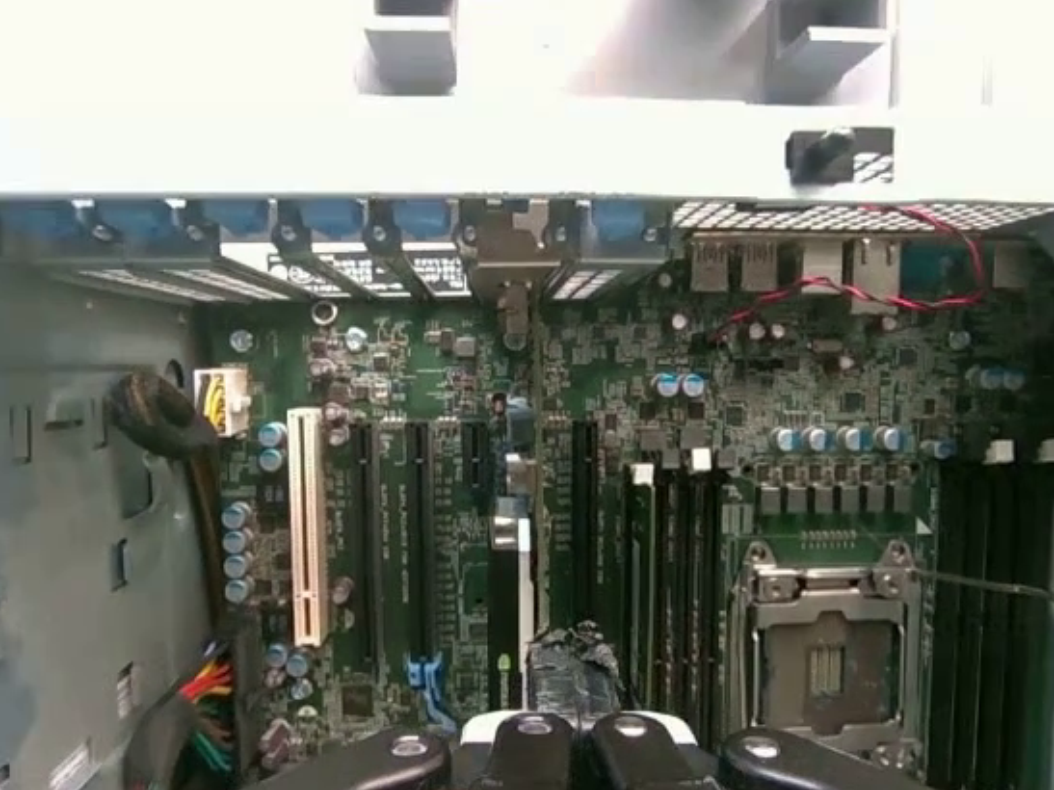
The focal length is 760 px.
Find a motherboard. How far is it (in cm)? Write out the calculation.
Position in the image: (659, 474)
Edges: (226, 507), (937, 507)
Apparent size = 937 − 226 = 711 px
Physical size ≈ 27.0 cm
Distance from the camera = focal length × physical size / apparent size = 760 × 27.0 / 711 = 28.9 cm
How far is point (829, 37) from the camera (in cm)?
25.9
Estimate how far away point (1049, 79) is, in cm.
30.1
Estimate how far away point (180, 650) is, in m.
0.262
